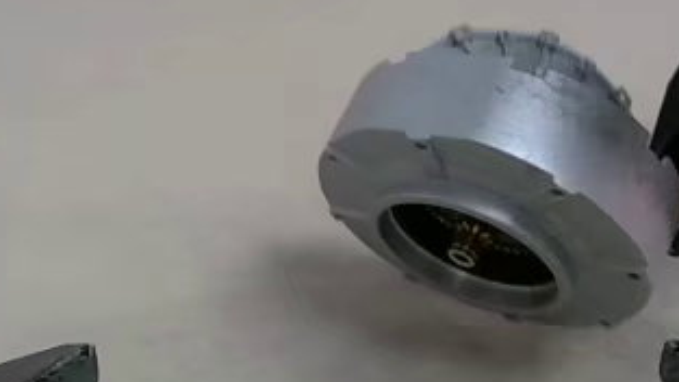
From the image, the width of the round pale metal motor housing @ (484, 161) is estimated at 8.3 cm.
